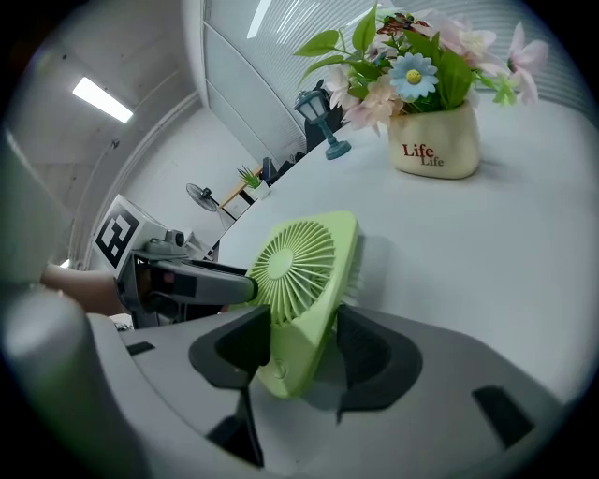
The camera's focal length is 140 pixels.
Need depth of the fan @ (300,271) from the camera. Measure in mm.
Maybe 124 mm.
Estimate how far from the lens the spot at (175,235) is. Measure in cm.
14.1 cm from the camera.
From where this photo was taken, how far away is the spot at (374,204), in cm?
Roughly 16.7 cm from the viewpoint.
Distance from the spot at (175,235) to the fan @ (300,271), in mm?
Close to 161 mm.
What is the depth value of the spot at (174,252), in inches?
It's roughly 5.2 in from the lens.
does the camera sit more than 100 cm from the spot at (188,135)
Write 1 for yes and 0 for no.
1
